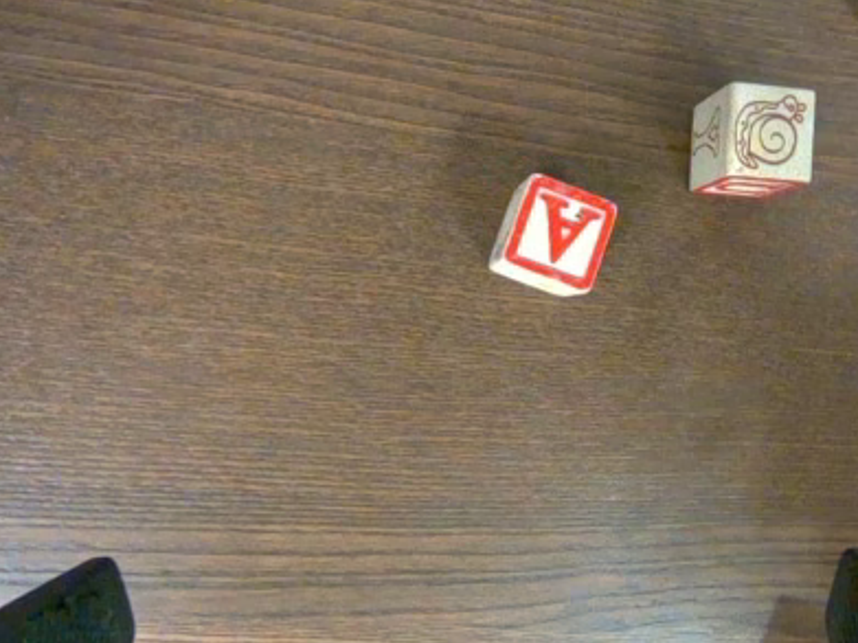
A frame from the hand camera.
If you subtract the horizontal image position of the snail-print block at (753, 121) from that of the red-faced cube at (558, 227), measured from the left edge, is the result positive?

no

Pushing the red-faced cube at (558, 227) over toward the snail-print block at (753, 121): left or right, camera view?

right

